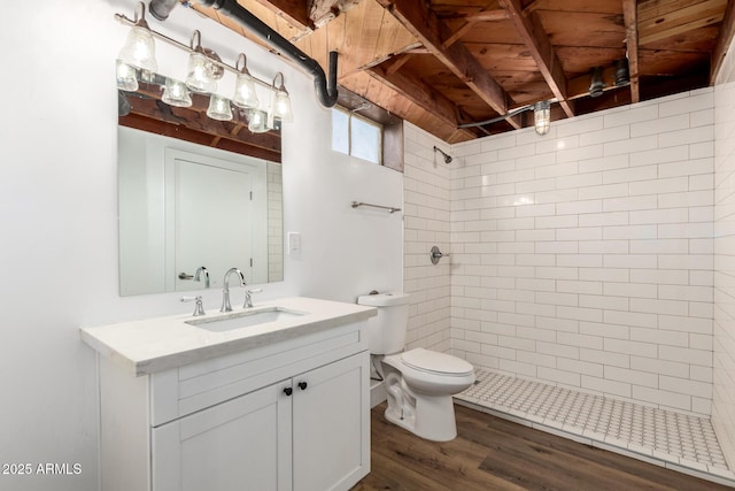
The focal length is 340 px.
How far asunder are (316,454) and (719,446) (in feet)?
7.45

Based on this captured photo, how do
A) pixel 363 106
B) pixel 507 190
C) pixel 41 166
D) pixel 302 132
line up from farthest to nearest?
1. pixel 507 190
2. pixel 363 106
3. pixel 302 132
4. pixel 41 166

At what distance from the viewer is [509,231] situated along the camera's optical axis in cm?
303

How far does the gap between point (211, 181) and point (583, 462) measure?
8.06ft

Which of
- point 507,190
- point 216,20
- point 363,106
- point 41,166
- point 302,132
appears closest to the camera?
point 41,166

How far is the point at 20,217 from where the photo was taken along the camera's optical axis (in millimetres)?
1104

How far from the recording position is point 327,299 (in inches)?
84.0

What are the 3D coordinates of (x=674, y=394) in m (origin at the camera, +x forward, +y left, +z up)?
(2.33, -2.12, -1.03)

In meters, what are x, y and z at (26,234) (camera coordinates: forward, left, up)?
(1.12, 1.13, 0.04)

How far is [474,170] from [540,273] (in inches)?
43.6

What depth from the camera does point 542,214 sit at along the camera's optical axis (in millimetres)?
2863

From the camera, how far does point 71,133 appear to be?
121 centimetres

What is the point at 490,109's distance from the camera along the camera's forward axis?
295cm

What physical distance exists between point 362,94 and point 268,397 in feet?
6.37

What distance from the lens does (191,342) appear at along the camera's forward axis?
1.05 meters

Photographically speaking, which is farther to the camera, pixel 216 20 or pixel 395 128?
pixel 395 128

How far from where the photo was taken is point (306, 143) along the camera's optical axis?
200cm

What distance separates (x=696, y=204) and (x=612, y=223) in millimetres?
468

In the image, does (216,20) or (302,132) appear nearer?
(216,20)

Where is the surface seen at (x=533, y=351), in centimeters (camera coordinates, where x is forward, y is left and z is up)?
(290, -142, -91)

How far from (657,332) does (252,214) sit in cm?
284

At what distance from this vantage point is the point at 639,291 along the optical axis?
2.46m

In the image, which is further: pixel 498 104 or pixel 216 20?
pixel 498 104
